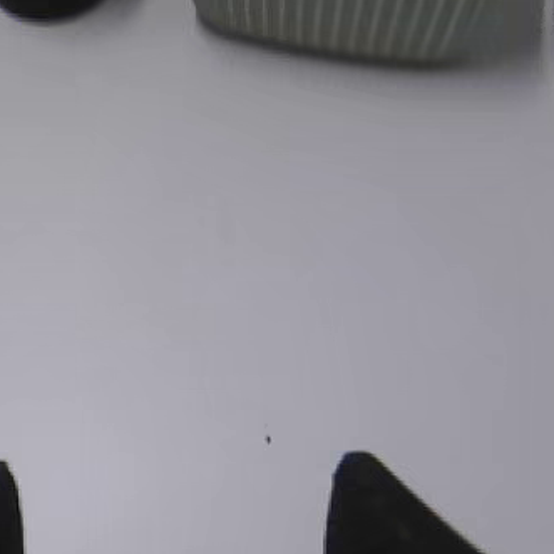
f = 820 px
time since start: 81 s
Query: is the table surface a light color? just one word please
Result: yes
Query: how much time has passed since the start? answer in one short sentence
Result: 81 seconds have passed since the start.
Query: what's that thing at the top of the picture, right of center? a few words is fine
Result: a grey-green container with pale stripes
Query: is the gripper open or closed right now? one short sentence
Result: the gripper is open.
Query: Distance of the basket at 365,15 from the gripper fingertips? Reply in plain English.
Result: Distance from the fingertips to the basket at 365,15: 39.1 cm.
